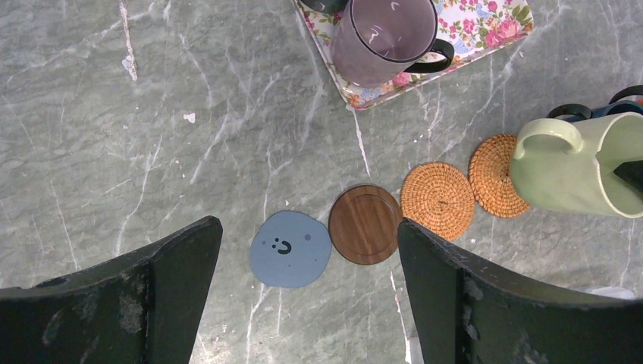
[INFO] the floral tray at (485, 23) camera range: 431 millimetres
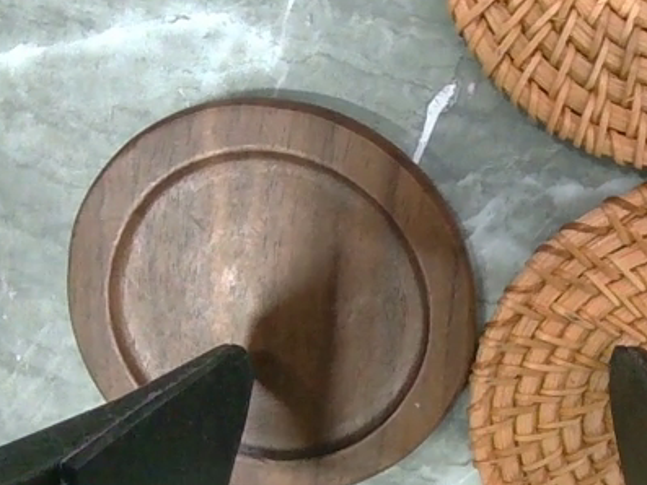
[INFO] the spot at (180, 218) camera range: 157 millimetres
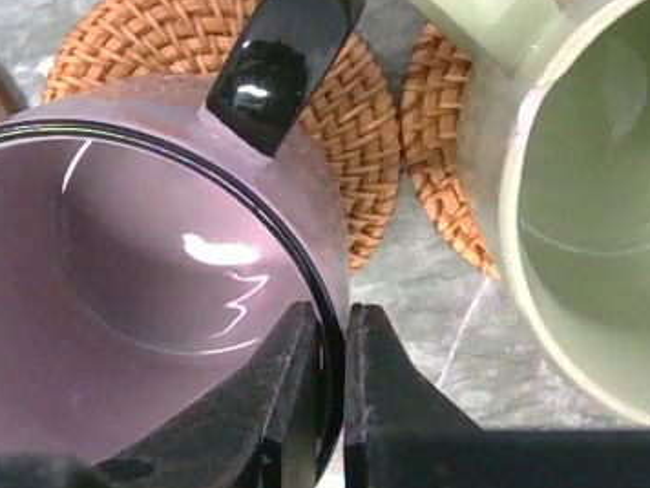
[INFO] the glossy mauve-grey ceramic mug at (62, 286) camera range: 199 millimetres
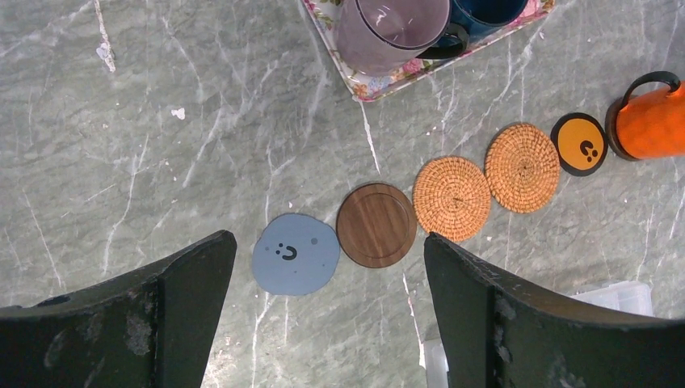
[INFO] the mauve-grey mug at (392, 28) camera range: 353 millimetres
